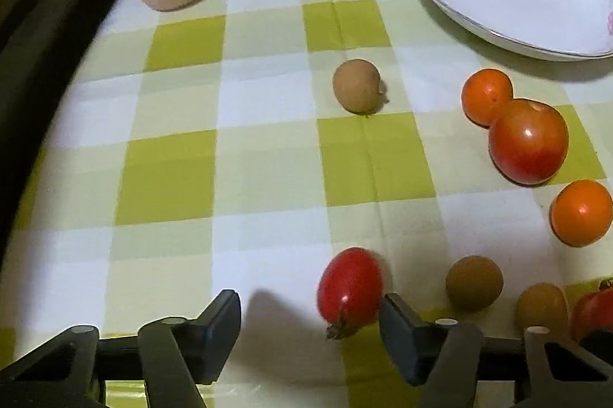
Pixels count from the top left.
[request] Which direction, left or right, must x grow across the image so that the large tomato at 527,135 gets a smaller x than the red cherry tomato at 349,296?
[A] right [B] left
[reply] [B] left
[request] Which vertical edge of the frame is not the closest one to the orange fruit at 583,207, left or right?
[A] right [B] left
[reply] [B] left
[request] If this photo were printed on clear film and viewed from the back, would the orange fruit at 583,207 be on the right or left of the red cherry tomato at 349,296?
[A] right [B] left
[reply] [B] left
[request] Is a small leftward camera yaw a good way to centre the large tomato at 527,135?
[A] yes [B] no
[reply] [B] no
